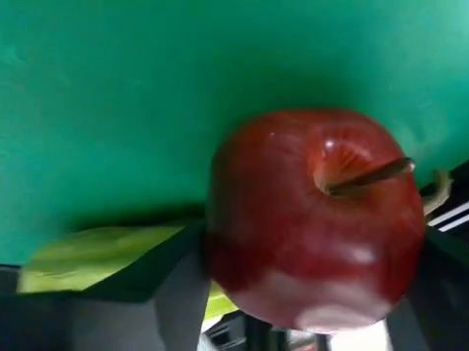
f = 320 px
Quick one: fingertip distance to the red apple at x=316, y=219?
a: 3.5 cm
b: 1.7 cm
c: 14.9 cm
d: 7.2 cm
a: 3.5 cm
